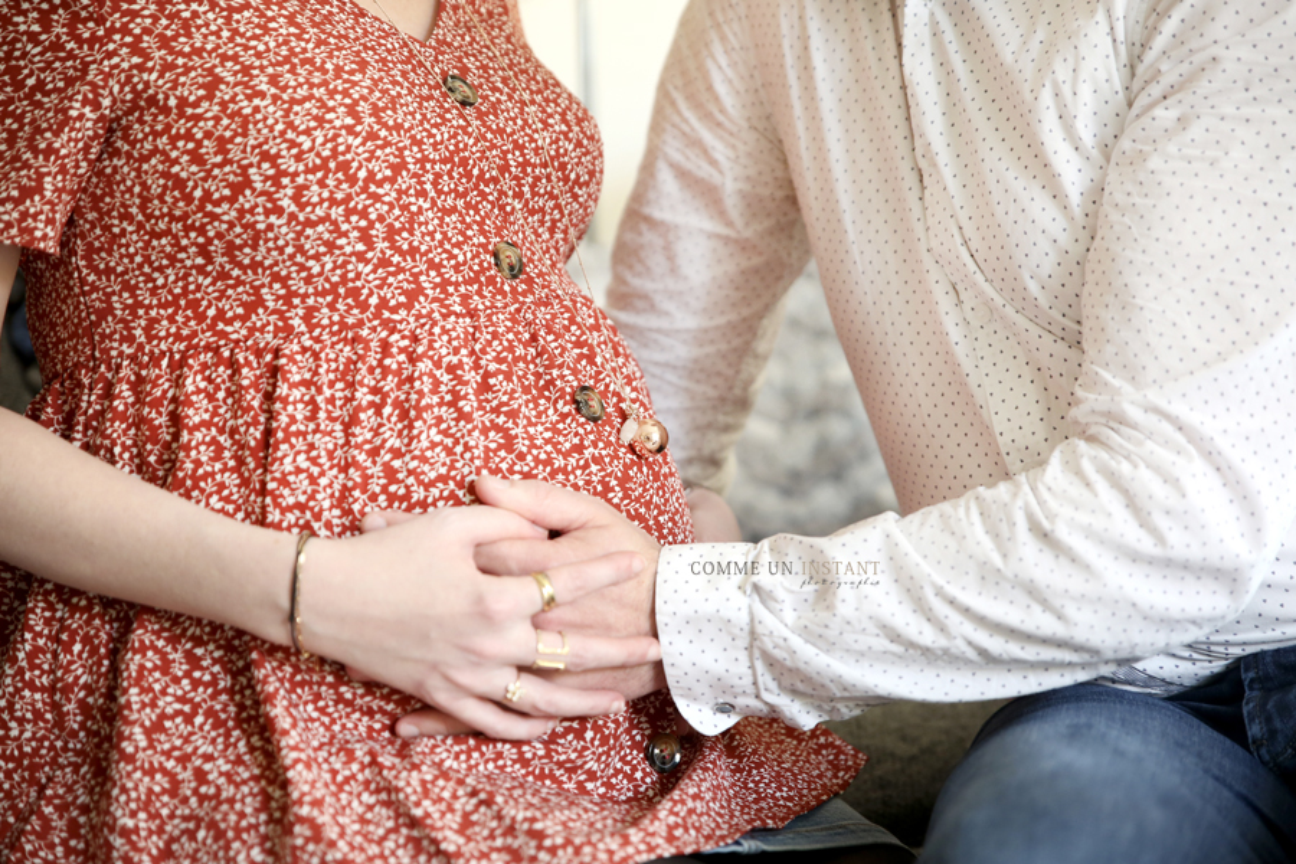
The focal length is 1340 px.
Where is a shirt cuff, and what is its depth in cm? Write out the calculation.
Pixel: (707, 634)
Edge pixels: (697, 543), (719, 733)
Span in pixels = √((719 - 697)² + (733 - 543)²) = 191 px
True span ≈ 9.8 cm
Depth = focal length · true span / span in pixels = 1340 · 9.8 / 191 = 68.8 cm
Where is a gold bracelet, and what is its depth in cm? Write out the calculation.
Pixel: (297, 596)
Edge pixels: (301, 657), (303, 532)
Span in pixels = √((303 - 301)² + (657 - 532)²) = 125 px
True span ≈ 5.8 cm
Depth = focal length · true span / span in pixels = 1340 · 5.8 / 125 = 62.2 cm
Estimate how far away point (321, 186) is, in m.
0.668
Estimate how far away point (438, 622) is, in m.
0.628
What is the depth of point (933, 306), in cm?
79.2
